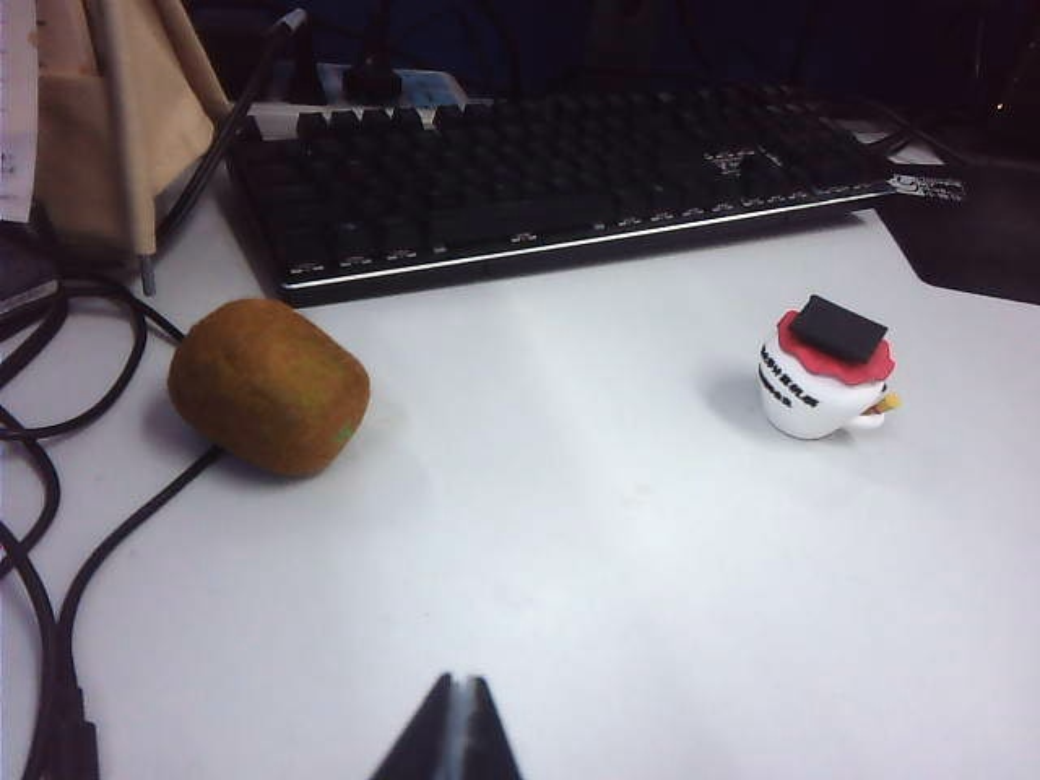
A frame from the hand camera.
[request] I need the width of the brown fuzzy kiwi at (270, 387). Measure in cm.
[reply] 6.7 cm
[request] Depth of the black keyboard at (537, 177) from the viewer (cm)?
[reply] 42.1 cm
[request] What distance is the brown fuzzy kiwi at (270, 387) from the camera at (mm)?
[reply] 252 mm
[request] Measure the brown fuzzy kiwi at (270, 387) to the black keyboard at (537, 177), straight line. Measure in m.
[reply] 0.227 m
